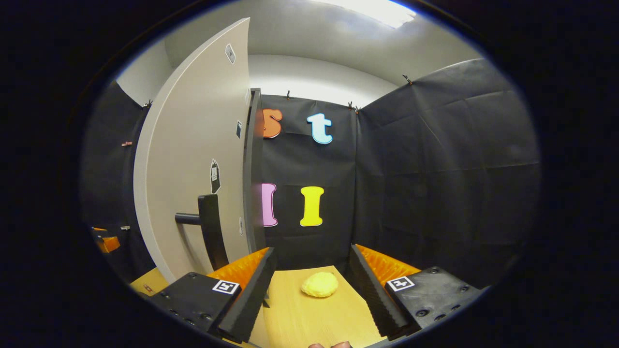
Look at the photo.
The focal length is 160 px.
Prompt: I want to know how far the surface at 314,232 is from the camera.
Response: Maybe 69.6 cm.

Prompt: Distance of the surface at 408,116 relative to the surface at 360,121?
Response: 36.8 cm

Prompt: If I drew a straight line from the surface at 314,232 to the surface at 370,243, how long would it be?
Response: 26.7 cm

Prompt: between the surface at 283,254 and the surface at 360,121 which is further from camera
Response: That's the surface at 360,121.

